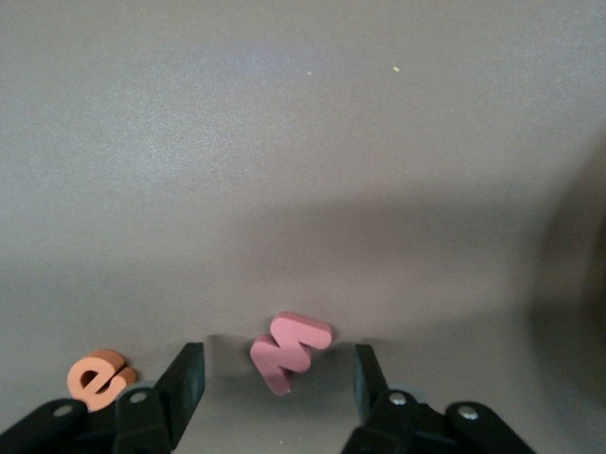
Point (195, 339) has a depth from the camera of 16 centimeters.
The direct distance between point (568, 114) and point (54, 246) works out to 22 centimeters.
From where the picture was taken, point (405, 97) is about 14 centimeters away.
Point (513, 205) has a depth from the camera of 14 centimeters.
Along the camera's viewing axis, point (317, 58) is 14 centimeters out.
